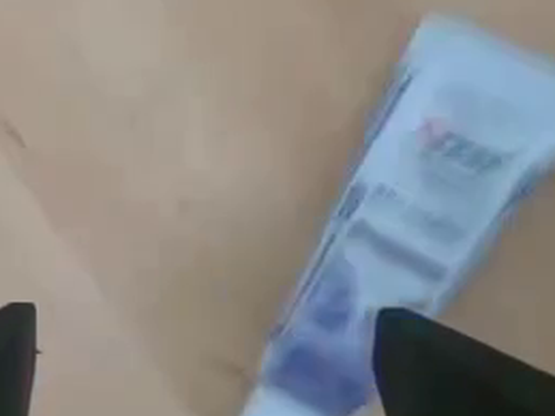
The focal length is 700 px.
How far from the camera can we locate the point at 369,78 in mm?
153

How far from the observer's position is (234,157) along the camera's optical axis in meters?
0.16

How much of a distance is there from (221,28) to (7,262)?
7.6cm

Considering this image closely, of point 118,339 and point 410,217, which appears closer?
point 410,217

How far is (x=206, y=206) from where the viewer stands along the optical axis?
0.16 m

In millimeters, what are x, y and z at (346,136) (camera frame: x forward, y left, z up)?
(154, -14, 15)

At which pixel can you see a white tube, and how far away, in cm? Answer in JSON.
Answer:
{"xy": [395, 243], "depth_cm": 13.9}

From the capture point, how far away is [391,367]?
0.10m

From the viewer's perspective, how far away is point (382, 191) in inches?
5.56

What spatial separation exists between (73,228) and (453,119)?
8.6 centimetres

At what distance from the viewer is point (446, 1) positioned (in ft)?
0.50

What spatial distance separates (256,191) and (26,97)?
60mm

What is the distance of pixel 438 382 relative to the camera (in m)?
0.09

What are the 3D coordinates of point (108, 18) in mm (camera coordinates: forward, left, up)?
(158, 39, 44)

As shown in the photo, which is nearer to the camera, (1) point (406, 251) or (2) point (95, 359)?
(1) point (406, 251)

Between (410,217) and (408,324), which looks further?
(410,217)

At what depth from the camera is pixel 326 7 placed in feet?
0.50
